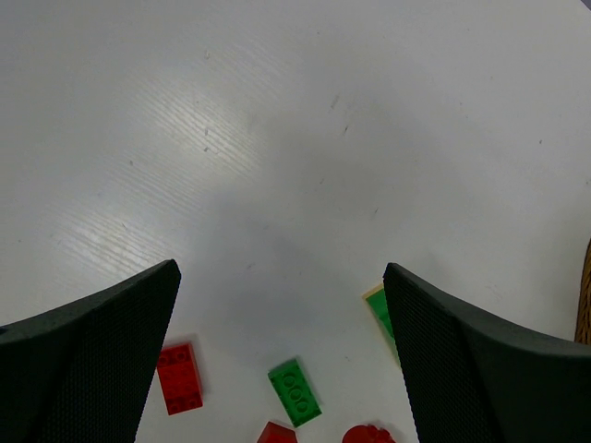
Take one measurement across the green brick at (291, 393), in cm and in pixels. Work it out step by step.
Real size ≈ 3.1 cm
Edges: (281, 399), (309, 385)
Size in the image = sqrt((309 - 281)^2 + (399 - 385)^2) = 31 px
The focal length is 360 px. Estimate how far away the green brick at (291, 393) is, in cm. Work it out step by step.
Depth = focal length * real size / size in the image = 360 * 3.1 / 31 = 36.0 cm
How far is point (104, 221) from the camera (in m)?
0.313
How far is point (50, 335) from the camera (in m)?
0.073
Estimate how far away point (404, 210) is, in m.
0.366
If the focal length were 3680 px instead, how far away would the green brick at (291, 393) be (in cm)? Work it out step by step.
Depth = focal length * real size / size in the image = 3680 * 3.1 / 31 = 368.0 cm
